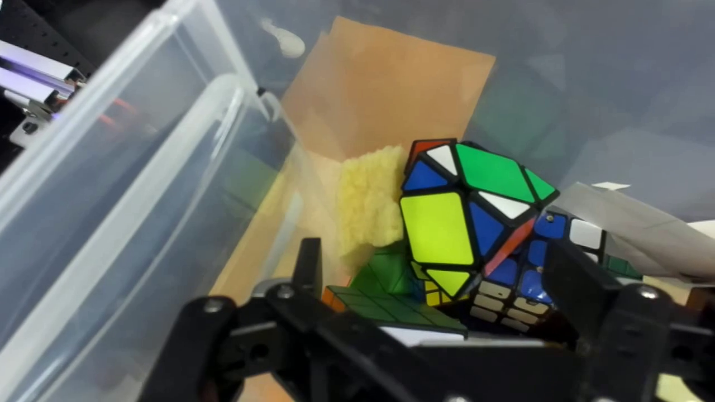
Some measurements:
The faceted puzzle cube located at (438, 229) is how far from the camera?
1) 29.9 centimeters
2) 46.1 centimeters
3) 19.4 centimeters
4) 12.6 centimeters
3
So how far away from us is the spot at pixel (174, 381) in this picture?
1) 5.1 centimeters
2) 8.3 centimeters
2
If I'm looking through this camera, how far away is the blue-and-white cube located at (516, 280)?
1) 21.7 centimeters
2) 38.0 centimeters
1
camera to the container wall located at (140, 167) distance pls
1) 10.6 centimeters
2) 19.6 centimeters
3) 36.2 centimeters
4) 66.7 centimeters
1
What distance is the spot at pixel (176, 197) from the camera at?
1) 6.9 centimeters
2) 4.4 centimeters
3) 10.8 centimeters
3
